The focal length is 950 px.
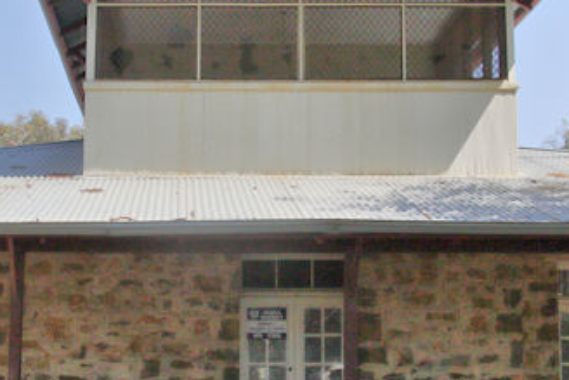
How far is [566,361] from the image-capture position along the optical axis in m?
10.1

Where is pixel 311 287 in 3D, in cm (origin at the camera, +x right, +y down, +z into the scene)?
(27, 100, 971)

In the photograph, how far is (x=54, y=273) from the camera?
30.9 ft

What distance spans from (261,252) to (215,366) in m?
1.40

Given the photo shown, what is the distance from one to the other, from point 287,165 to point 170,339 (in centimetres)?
216

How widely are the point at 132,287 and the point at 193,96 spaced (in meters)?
2.12

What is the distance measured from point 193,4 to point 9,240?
12.7 feet

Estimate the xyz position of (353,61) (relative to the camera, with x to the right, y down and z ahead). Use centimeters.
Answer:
(74, -140, 1055)

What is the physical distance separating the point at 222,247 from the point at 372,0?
12.1 feet

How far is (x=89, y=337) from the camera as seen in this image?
9297 mm

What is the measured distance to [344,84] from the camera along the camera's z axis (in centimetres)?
1010

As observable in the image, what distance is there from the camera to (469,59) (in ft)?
35.1

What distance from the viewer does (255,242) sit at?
8.11 meters

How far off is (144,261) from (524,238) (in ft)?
12.2

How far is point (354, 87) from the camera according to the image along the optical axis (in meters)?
10.1

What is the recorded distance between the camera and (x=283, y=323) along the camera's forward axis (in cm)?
959

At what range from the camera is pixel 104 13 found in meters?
10.4

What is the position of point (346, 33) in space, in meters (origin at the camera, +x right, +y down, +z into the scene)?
(0.67, -1.70, 10.55)
